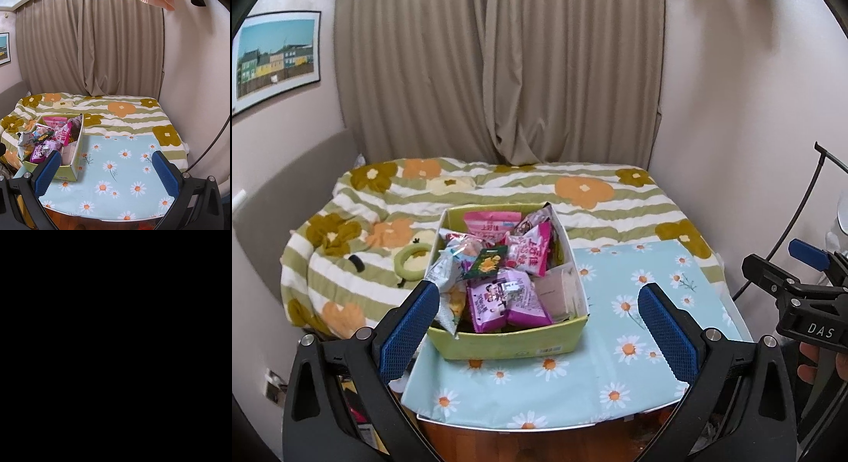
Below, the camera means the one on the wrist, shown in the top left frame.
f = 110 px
From the lens, the yellow-green box located at (65, 172) is about 0.30 metres away.
Between the light blue daisy cloth located at (123, 170) and the spot at pixel (111, 128), the one more in the foreground is the light blue daisy cloth located at (123, 170).
Between the spot at pixel (99, 93) and the spot at pixel (79, 213), the one that comes first in depth is the spot at pixel (79, 213).
In camera coordinates, the spot at pixel (74, 167) has a depth of 0.32 metres.
The z-distance from the camera to the spot at pixel (81, 208) is 0.26 metres.
The light blue daisy cloth located at (123, 170) and the yellow-green box located at (65, 172) sit about 0.23 metres from each other.
In this image, the depth of the spot at pixel (64, 186) is roughly 0.32 metres.
